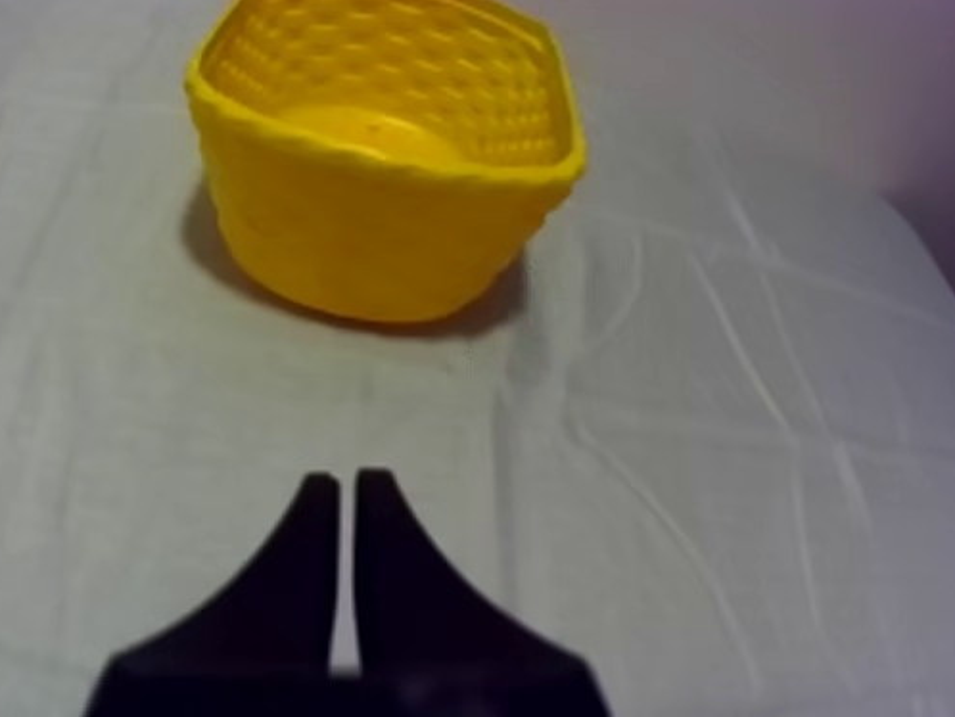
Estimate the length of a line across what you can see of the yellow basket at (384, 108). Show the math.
Physical size ≈ 16.2 cm
Edges: (204, 159), (583, 159)
Size in the image = 583 - 204 = 379 px
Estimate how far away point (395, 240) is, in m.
0.306
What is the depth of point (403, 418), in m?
0.329
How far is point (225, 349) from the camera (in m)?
0.331
